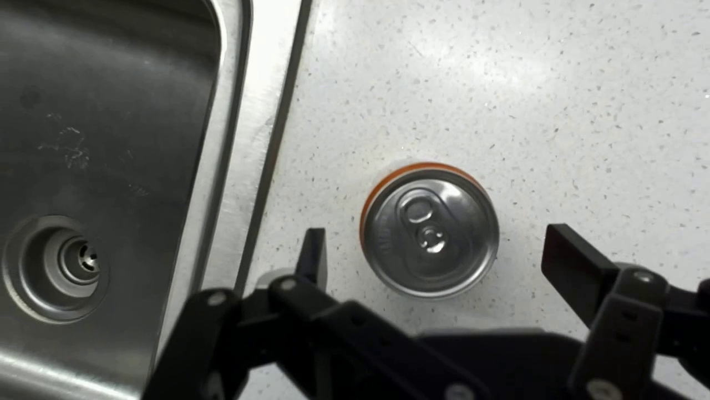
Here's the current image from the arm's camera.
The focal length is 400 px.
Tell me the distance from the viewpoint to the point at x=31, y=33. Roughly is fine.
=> Roughly 39 centimetres.
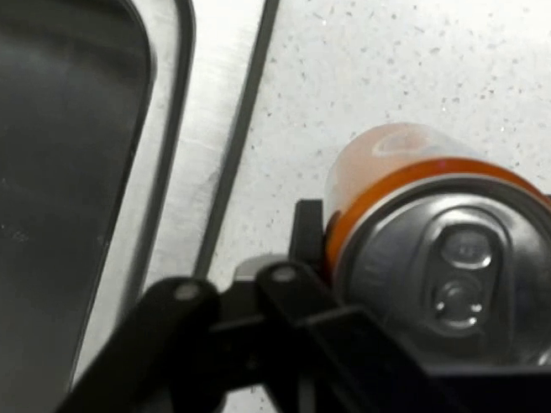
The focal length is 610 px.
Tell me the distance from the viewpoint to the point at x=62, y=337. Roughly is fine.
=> Roughly 46 centimetres.
